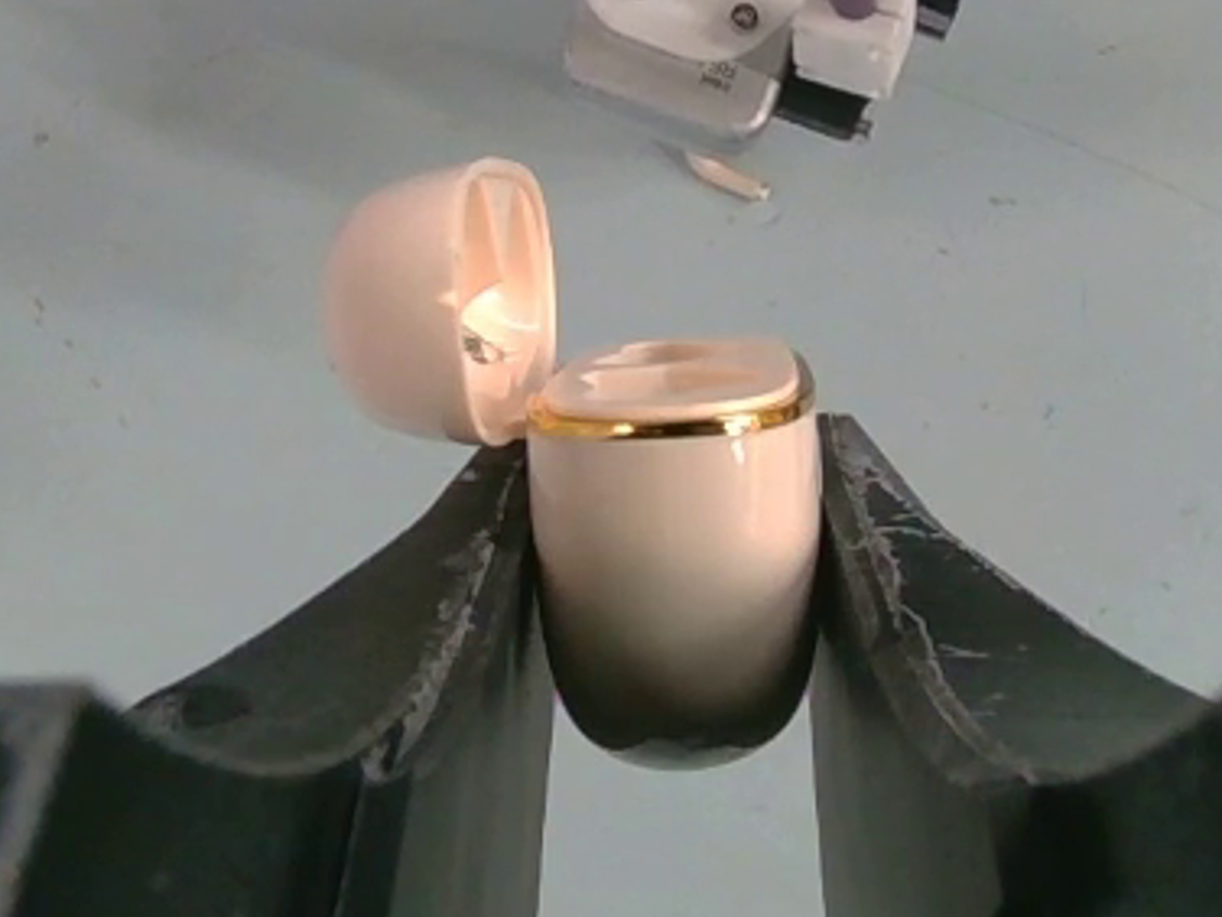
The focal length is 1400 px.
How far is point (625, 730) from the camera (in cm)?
10.5
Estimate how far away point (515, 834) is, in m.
0.098
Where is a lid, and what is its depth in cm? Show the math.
Pixel: (443, 248)
Endpoints: (440, 173), (440, 437)
Apparent size = 437 - 173 = 264 px
True size ~ 2.0 cm
Depth = focal length * true size / apparent size = 1400 * 2.0 / 264 = 10.6 cm
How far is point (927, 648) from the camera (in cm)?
8.5
